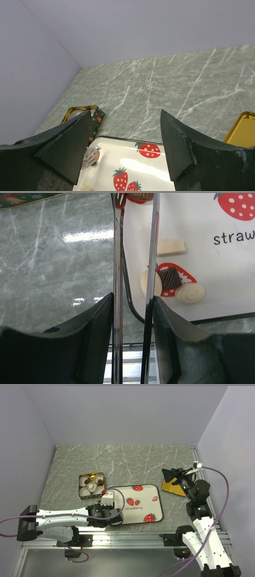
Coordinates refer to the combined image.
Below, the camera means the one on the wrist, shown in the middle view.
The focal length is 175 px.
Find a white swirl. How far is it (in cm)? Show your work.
Position in the image: (190, 293)
Edge pixels: (175, 293), (204, 293)
Size in the image = 204 - 175 = 29 px
Physical size ≈ 3.9 cm
Depth = focal length * physical size / size in the image = 175 * 3.9 / 29 = 23.5 cm
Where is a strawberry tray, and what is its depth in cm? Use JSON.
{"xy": [247, 277], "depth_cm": 23.0}
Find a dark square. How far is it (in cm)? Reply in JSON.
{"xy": [169, 278], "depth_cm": 22.2}
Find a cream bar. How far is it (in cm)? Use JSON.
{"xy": [171, 247], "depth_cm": 21.4}
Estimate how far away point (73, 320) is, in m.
0.089
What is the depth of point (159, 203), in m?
0.227
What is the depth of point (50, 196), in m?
0.232
